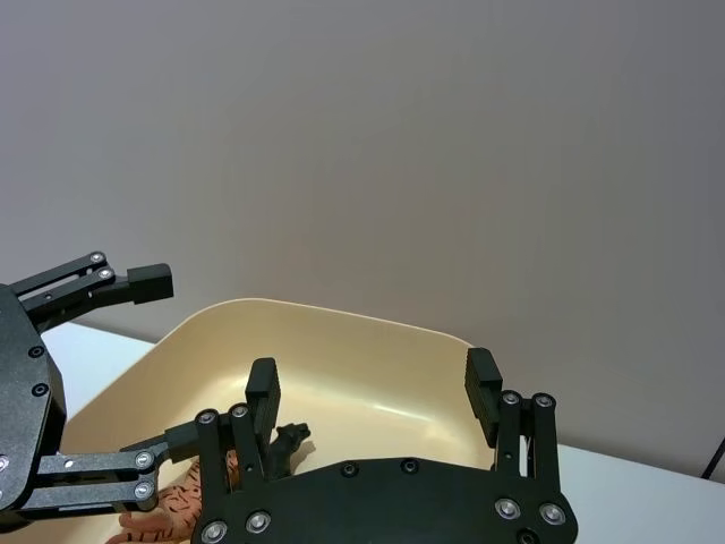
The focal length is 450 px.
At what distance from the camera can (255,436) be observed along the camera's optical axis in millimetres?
141

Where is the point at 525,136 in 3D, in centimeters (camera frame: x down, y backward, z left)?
(-7.7, -25.3, -9.1)

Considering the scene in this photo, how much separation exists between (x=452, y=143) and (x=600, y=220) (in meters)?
0.100

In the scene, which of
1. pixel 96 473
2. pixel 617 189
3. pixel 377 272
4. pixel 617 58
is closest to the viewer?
pixel 96 473

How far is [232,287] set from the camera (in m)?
0.389

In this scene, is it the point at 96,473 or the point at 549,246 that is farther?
the point at 549,246

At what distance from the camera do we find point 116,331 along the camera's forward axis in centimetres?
46.8

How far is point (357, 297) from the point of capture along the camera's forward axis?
13.88 inches

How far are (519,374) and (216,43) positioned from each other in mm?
315

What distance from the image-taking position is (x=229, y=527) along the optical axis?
3.96 inches

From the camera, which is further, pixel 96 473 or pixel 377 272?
pixel 377 272

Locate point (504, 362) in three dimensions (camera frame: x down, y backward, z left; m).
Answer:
(0.069, -0.340, -0.107)

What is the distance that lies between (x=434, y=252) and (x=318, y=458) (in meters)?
0.174

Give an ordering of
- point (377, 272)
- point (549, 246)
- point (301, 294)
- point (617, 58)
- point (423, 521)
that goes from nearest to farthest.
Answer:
point (423, 521) < point (617, 58) < point (549, 246) < point (377, 272) < point (301, 294)

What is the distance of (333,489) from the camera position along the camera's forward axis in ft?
0.354

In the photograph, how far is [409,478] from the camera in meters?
0.110

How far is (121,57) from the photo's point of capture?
305 millimetres

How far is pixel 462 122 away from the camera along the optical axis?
0.260 meters

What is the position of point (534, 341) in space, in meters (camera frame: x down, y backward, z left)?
(0.051, -0.323, -0.123)

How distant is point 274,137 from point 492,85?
0.144 metres

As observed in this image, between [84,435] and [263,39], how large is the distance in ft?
0.891

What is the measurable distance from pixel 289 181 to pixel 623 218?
8.51 inches

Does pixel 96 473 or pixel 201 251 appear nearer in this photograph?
pixel 96 473
